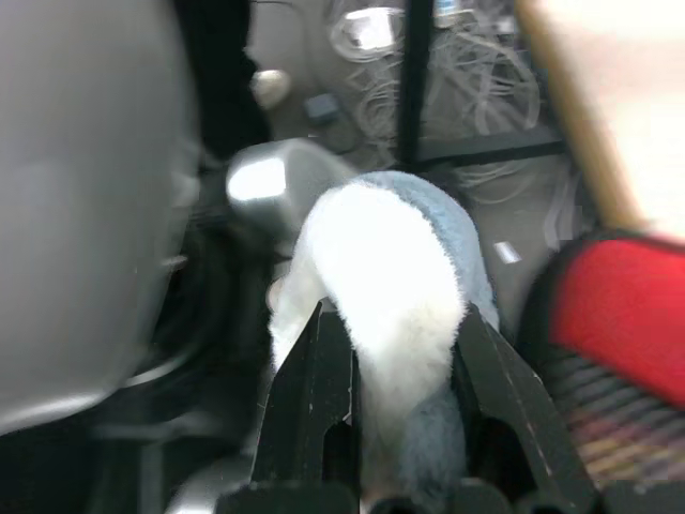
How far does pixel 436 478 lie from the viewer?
0.212 ft

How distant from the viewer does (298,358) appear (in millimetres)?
71

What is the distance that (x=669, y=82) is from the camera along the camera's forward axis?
219 millimetres

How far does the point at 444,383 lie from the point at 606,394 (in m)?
0.098

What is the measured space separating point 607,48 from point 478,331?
24.0 cm

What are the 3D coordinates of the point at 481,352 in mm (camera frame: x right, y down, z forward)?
(23, 15, 68)

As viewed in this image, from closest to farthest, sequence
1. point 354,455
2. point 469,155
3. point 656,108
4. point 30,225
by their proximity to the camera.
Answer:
point 354,455, point 30,225, point 656,108, point 469,155

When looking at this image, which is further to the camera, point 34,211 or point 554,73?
point 554,73

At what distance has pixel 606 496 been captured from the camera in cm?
5.2

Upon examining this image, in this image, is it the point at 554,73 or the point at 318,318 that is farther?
the point at 554,73

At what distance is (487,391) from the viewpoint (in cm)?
6.3

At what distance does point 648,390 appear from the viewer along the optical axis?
5.18 inches

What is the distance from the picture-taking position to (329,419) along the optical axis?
0.200 feet

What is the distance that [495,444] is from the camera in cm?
6.2

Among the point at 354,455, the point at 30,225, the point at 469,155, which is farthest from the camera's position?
the point at 469,155

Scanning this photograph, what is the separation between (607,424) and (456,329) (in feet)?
0.320

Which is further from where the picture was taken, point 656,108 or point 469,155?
point 469,155

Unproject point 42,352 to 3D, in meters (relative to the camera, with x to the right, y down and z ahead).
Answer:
(-0.101, 0.033, 0.143)

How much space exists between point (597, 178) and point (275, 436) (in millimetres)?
210

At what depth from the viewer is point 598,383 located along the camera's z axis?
134 millimetres

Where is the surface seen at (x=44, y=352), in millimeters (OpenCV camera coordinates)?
(-101, 33, 144)

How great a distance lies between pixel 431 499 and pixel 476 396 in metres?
0.018

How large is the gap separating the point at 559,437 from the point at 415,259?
3.4 centimetres
